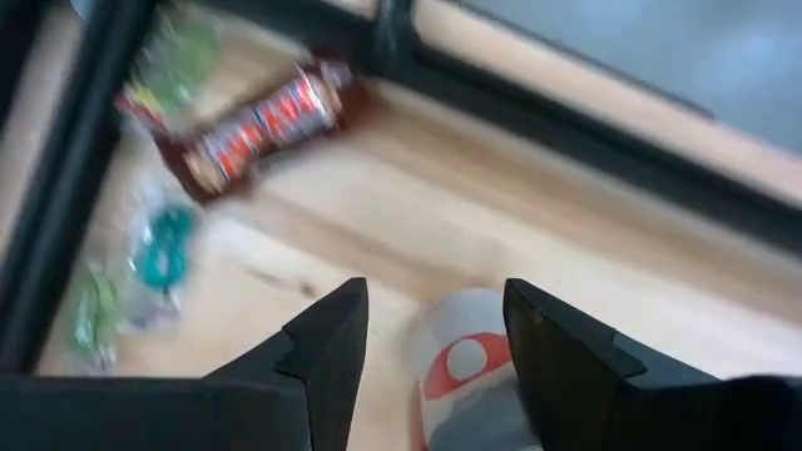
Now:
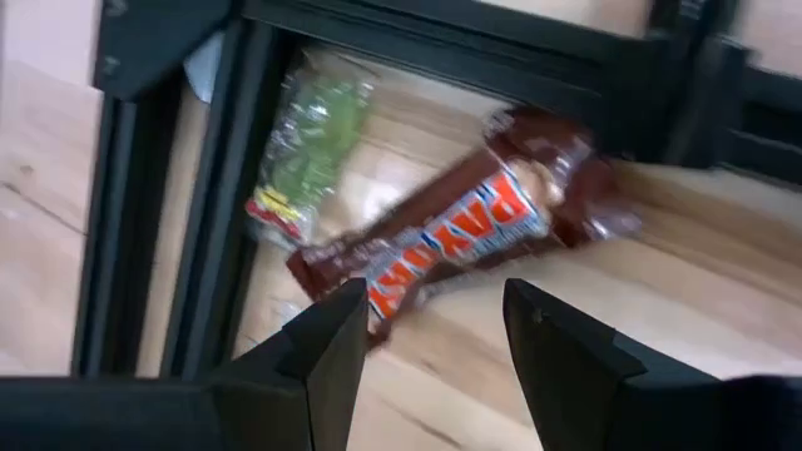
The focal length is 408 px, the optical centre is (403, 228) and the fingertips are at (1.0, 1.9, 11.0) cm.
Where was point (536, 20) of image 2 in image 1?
out of view
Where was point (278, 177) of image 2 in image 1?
[146, 81]
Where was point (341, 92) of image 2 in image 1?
[199, 30]
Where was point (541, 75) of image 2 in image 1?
[323, 30]
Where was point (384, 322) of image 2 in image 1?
[228, 184]
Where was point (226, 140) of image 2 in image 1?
[101, 47]
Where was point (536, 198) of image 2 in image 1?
[325, 101]
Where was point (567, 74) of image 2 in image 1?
[336, 32]
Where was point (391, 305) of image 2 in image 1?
[234, 169]
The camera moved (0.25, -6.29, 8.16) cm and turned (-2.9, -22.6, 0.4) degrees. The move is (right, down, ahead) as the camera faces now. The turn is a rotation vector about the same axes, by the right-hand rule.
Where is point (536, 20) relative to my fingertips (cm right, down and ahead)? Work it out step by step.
Same point in image 1: out of view, so can't triangulate
Estimated depth ≈ 9.8 cm
Right of the camera = (x - centre x) · depth / focal length = (536 - 403) · 9.8 / 408 = 3.2 cm
Down from the camera = (y - centre y) · depth / focal length = (20 - 228) · 9.8 / 408 = -5.0 cm
From the fingertips = (right, down, depth) - fingertips = (3.2, -5.0, 9.8) - (1.0, 1.9, 11.0) = (2.2, -6.9, -1.2) cm
If I closed now, would that point be between the fingertips? no
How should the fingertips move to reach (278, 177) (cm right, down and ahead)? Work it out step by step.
Same point in image 1: (146, 81)
Lens distortion: small
Corrected for the turn = (146, 81) rotated by (2.9, 22.6, -0.4) degrees = (331, 81)
Disparity in y = 81 - 177 = -96 px
Pixels from centre = 81 - 228 = -147 px
Depth = (focal length · move down - pixels from centre · move ahead) / disparity = (408 · (-6.29) - (-147) · 8.16) / (-96) = (-2566.32 - (-1199.52)) / (-96) = -1366.8 / (-96) = 14.2 cm
Right of the camera = (x - centre x) · depth / focal length = (278 - 403) · 14.2 / 408 = -4.4 cm
Down from the camera = (y - centre y) · depth / focal length = (177 - 228) · 14.2 / 408 = -1.8 cm
From the fingertips = (right, down, depth) - fingertips = (-4.4, -1.8, 14.2) - (1.0, 1.9, 11.0) = (-5.4, -3.7, 3.2) cm
If I closed now, would that point be between the fingertips? no
